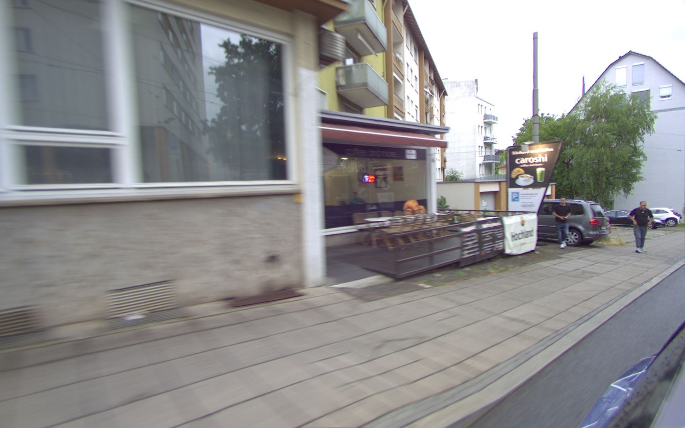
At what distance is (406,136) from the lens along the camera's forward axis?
376 inches

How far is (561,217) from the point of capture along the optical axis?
1214 cm

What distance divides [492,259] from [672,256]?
7.30 metres

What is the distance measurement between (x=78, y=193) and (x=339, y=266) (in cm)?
456

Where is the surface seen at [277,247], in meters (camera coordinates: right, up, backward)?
(-0.93, -0.56, -5.42)

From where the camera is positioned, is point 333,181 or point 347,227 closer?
point 347,227

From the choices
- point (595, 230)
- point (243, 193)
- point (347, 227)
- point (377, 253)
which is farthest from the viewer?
point (595, 230)

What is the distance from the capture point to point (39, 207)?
3708 millimetres

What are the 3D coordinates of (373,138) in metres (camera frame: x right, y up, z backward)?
(0.87, 1.68, -8.67)

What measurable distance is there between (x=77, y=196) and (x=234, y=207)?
1.78 m

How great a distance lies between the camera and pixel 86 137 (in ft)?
13.0

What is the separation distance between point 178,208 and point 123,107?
1317 millimetres

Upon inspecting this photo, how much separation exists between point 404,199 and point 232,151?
28.7ft

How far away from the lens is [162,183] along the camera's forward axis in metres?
4.59

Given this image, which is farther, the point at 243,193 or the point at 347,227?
the point at 347,227

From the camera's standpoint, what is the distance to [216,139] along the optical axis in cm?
522

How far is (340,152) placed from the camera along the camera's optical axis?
9690 mm

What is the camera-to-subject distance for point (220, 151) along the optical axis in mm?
5258

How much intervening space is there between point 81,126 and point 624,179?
39937 mm

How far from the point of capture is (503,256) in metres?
8.86

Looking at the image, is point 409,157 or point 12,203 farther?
point 409,157

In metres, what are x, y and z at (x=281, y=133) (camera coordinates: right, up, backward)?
(-0.97, 1.26, -6.11)

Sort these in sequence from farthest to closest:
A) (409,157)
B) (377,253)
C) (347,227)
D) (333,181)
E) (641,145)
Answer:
(641,145) → (333,181) → (409,157) → (347,227) → (377,253)
